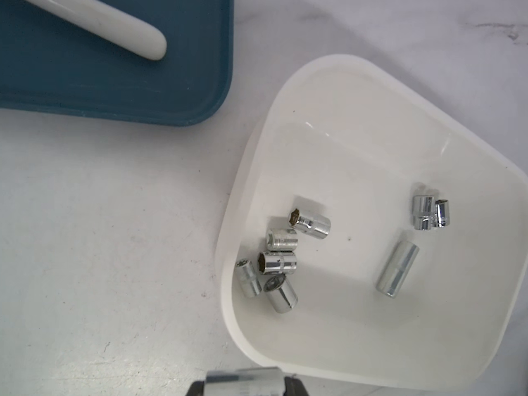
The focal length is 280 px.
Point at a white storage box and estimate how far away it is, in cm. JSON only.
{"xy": [259, 155], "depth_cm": 13.5}
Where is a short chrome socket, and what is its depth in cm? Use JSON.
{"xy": [242, 390], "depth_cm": 8.0}
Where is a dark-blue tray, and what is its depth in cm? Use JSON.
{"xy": [45, 70], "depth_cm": 15.1}
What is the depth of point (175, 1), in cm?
16.7
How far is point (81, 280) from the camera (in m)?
0.174
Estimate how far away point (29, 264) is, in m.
0.163
